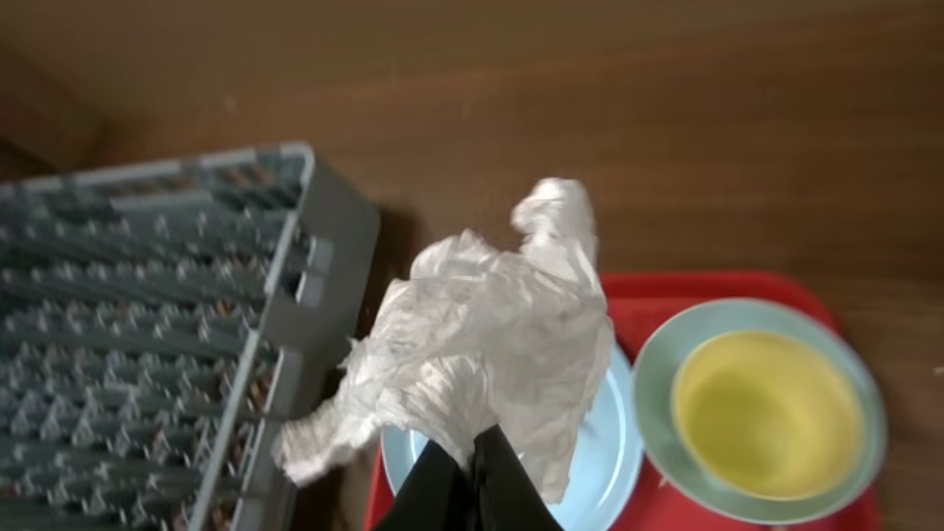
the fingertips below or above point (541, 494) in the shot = above
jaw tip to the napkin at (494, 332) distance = 0.029 meters
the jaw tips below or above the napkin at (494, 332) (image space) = below
